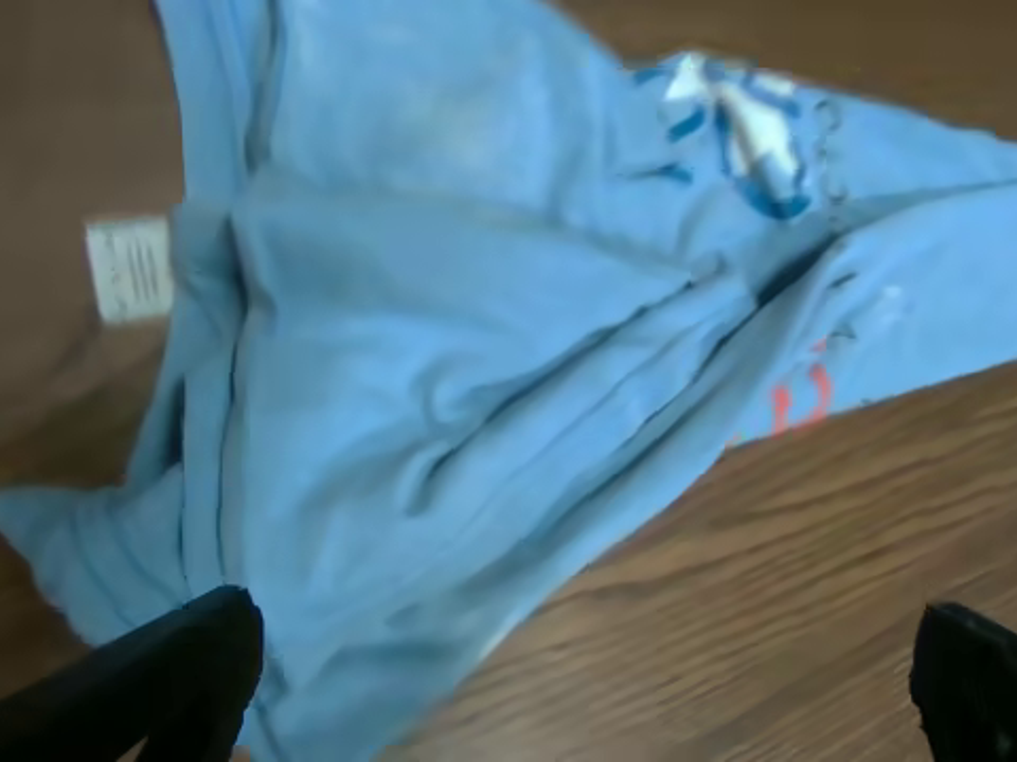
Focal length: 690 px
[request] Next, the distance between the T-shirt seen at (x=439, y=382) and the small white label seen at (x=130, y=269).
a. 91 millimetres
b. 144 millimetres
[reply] a.
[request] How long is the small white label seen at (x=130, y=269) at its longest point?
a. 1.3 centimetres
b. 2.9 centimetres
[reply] b.
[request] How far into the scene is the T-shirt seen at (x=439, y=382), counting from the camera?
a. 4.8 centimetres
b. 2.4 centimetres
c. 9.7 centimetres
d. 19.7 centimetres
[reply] d.
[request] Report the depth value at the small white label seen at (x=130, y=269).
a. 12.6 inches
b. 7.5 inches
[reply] b.
